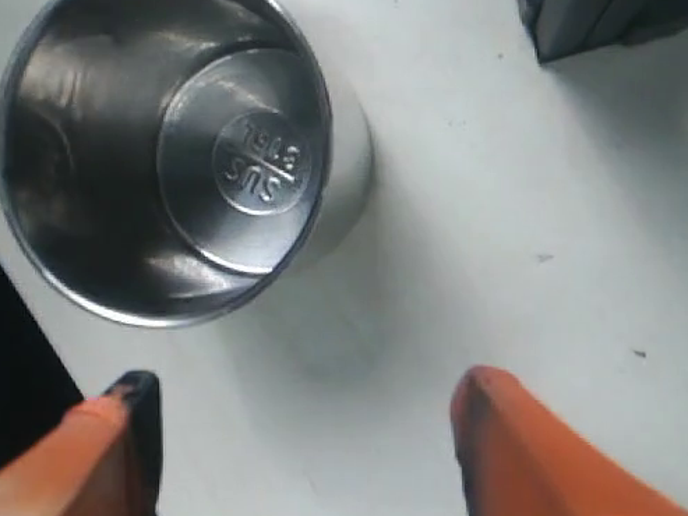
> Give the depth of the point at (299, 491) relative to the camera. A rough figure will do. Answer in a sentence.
The depth is 23 cm.
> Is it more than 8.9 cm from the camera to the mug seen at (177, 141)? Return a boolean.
true
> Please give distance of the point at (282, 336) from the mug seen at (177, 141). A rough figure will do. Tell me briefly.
approx 7 cm
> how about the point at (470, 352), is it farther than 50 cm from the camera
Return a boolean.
false
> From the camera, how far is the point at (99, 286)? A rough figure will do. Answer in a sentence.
The camera is 16 cm from the point at (99, 286).
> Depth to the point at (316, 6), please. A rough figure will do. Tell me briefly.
Looks like 21 cm.
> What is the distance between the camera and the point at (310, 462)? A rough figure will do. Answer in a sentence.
The depth is 23 cm.
